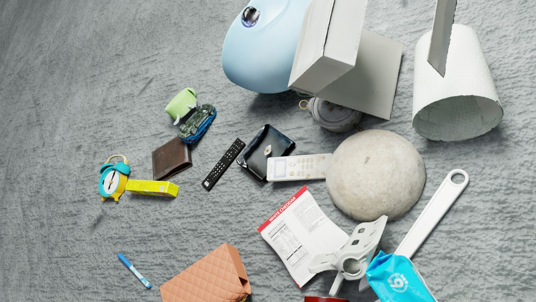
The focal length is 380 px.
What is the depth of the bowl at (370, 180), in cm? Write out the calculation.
Edges: (325, 175), (426, 175)
Physical size ≈ 17.8 cm
Size in pixels = 426 − 325 = 101 px
Depth = focal length × physical size ÷ size in pixels = 380 × 17.8 ÷ 101 = 67.0 cm
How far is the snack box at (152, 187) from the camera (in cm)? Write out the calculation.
Edges: (126, 185), (178, 190)
Physical size ≈ 13.3 cm
Size in pixels = √((178 − 126)² + (190 − 185)²) = 52 px
Depth = focal length × physical size ÷ size in pixels = 380 × 13.3 ÷ 52 = 97.2 cm
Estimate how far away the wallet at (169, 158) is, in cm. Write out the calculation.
Edges: (152, 167), (189, 148)
Physical size ≈ 10.8 cm
Size in pixels = √((189 − 152)² + (167 − 148)²) = 42 px
Depth = focal length × physical size ÷ size in pixels = 380 × 10.8 ÷ 42 = 97.7 cm
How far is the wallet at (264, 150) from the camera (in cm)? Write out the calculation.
Edges: (282, 133), (249, 173)
Physical size ≈ 11.4 cm
Size in pixels = √((282 − 249)² + (173 − 133)²) = 52 px
Depth = focal length × physical size ÷ size in pixels = 380 × 11.4 ÷ 52 = 83.3 cm
